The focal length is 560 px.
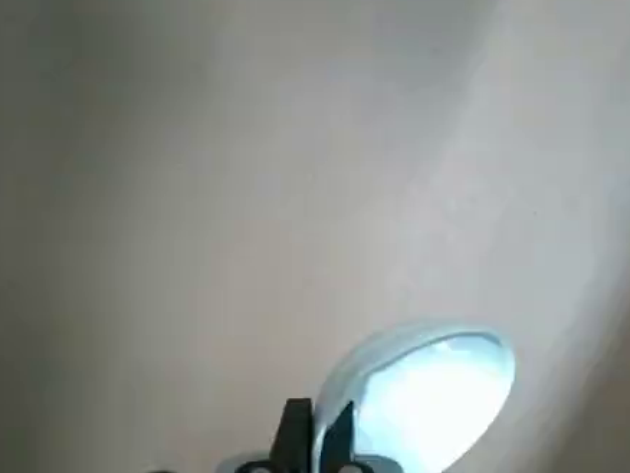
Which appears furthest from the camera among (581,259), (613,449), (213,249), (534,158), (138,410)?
(613,449)

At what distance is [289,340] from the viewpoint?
39.7cm

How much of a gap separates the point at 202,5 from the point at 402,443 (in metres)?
0.234

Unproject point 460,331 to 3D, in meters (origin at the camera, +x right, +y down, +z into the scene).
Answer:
(0.038, 0.025, 0.143)

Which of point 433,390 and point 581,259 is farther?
point 581,259

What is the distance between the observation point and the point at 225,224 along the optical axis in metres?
0.342

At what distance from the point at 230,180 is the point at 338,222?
0.080 metres

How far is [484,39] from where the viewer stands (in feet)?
1.175

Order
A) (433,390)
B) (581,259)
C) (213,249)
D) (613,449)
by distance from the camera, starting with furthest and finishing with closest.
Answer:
(613,449)
(581,259)
(213,249)
(433,390)

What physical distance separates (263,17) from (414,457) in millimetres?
236

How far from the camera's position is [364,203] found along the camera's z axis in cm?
37.4

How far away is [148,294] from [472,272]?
24.7 cm

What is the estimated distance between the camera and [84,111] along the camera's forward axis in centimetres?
28.7

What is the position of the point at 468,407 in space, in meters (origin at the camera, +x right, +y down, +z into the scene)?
(0.045, 0.050, 0.158)

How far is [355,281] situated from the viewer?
0.399m

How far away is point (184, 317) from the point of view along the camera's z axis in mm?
357

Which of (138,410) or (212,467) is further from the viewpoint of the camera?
(212,467)

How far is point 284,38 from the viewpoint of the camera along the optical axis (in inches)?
12.20

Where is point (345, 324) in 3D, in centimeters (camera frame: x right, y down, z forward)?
(2.3, 6.5, 41.2)

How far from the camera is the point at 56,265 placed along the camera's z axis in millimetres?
313

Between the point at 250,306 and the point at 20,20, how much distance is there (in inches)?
8.01

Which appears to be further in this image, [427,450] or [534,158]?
[534,158]

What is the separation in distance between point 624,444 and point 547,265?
0.376m
